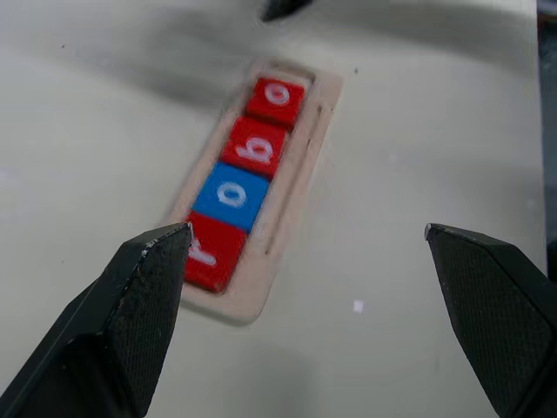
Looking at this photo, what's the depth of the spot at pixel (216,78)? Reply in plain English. The spot at pixel (216,78) sits 21.8 cm from the camera.
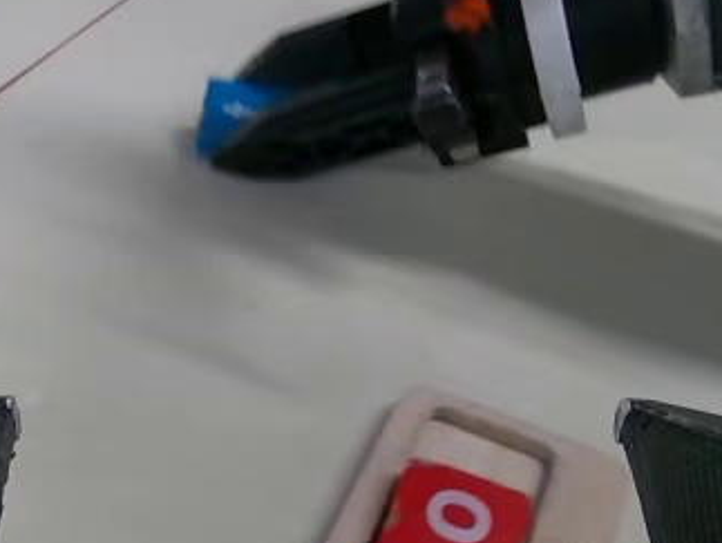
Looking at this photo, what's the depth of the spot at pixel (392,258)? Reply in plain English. The spot at pixel (392,258) sits 27.1 cm from the camera.
